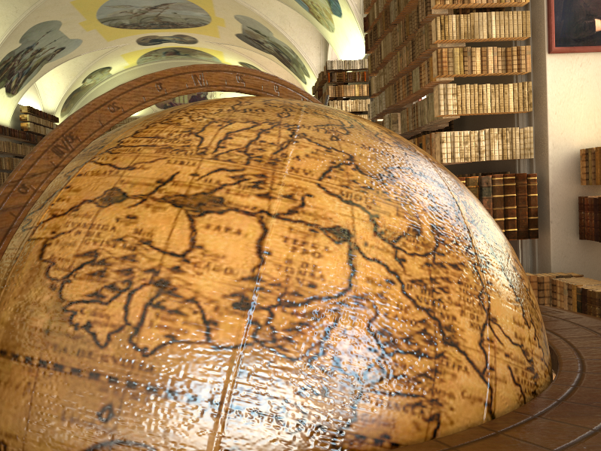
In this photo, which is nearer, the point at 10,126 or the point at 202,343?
the point at 202,343

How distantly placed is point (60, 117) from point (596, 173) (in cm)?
2779

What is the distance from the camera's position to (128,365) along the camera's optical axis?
0.66 m

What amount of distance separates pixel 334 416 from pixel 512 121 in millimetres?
6293

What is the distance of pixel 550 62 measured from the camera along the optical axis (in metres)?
5.90

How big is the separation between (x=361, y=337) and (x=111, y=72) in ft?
103

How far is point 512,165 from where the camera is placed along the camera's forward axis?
6.54 metres

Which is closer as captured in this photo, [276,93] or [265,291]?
[265,291]

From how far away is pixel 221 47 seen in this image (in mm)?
27531

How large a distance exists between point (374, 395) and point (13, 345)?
1.27 feet

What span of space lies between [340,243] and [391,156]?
189 millimetres

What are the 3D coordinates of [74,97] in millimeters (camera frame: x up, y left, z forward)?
(5632, 9958, 29701)

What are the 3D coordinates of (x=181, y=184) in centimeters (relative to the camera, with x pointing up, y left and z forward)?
(5, 13, 75)

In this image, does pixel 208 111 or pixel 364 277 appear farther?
pixel 208 111

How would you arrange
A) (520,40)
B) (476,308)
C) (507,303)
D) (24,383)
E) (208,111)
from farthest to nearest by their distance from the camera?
(520,40), (208,111), (507,303), (476,308), (24,383)

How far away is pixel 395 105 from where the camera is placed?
7874mm

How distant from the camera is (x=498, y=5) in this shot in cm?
595

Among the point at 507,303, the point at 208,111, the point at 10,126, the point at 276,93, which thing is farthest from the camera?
the point at 10,126

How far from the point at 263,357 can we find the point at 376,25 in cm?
832

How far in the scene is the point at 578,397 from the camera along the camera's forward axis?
2.53 feet

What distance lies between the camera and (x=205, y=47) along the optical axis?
2817 cm

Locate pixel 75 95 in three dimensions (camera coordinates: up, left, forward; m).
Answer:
(5.72, 9.87, 29.63)

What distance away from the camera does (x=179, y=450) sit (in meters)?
0.64
